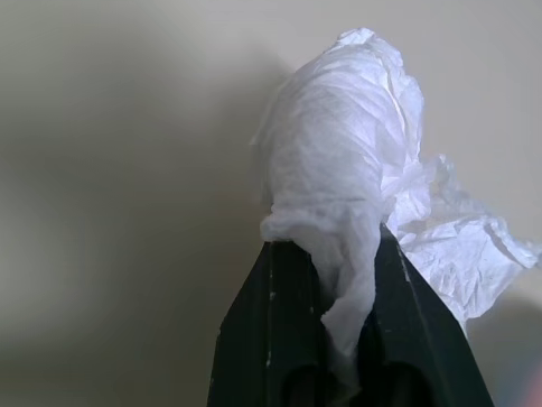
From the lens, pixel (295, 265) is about 7cm away.
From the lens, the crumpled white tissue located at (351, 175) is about 7cm away.
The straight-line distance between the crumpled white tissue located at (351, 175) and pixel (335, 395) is 3cm.
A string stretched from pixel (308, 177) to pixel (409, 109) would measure 5cm.
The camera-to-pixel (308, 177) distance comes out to 7cm.
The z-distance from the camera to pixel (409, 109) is 10cm.
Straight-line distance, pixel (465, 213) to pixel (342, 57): 6cm.
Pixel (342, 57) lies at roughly 9cm from the camera.
